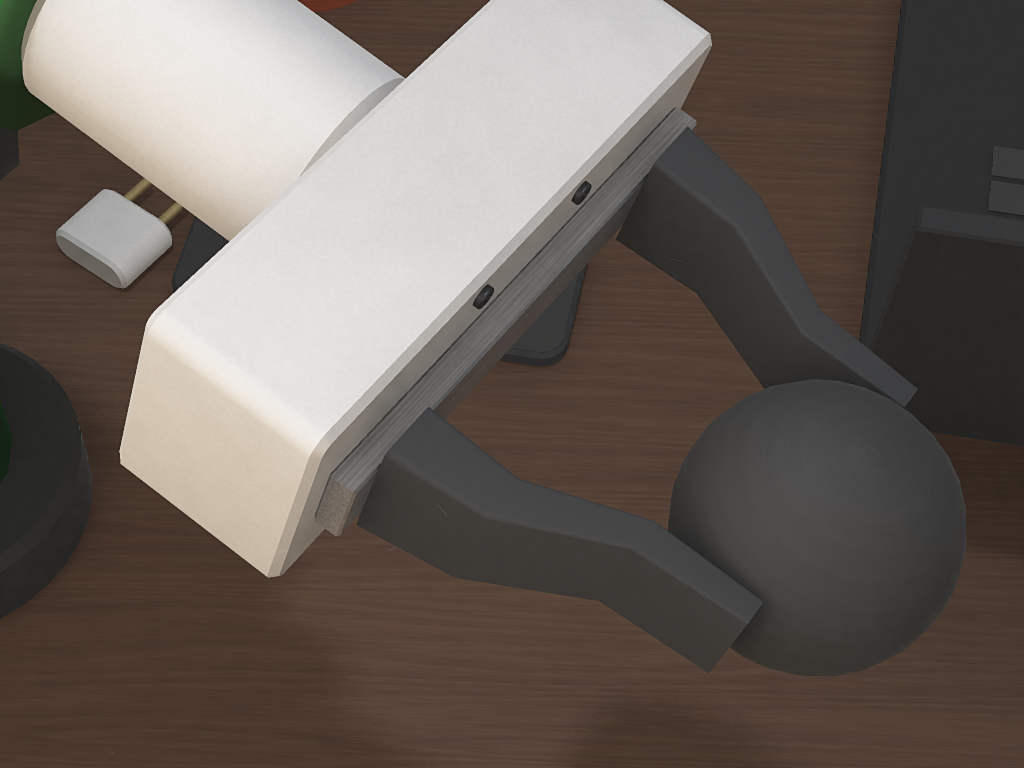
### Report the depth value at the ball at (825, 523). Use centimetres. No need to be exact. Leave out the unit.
39

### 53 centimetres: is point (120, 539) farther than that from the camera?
Yes.

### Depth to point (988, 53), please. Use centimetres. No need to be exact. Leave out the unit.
93

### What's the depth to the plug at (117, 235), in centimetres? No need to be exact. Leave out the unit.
87

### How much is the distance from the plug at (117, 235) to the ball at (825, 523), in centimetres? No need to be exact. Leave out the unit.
53

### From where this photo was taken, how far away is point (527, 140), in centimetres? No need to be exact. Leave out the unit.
42

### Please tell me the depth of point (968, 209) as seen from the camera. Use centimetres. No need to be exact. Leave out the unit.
88

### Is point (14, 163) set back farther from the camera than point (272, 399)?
Yes.

